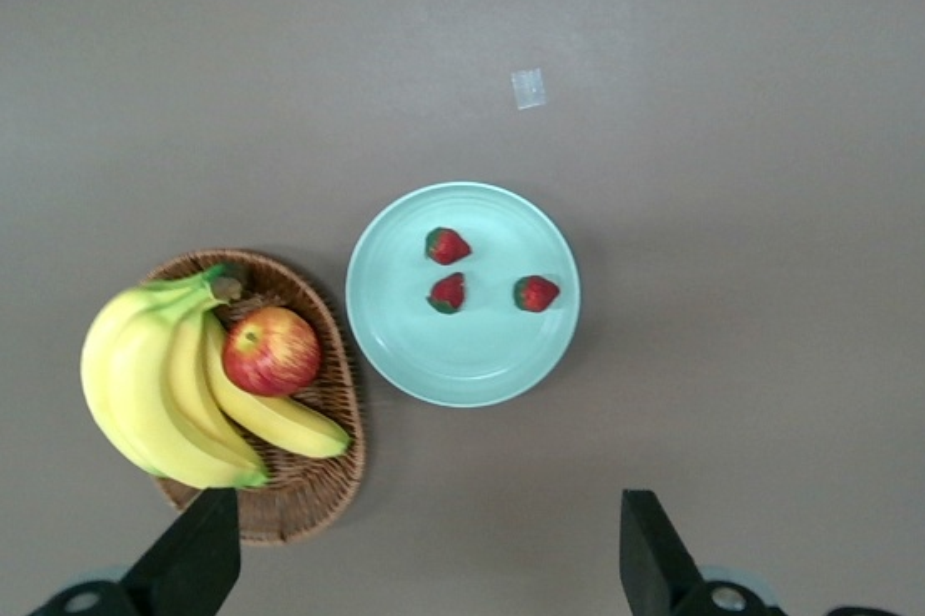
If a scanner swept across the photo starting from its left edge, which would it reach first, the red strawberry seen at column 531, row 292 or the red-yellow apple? the red-yellow apple
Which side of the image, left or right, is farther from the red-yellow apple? right
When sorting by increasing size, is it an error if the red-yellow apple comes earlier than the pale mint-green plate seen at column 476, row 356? no
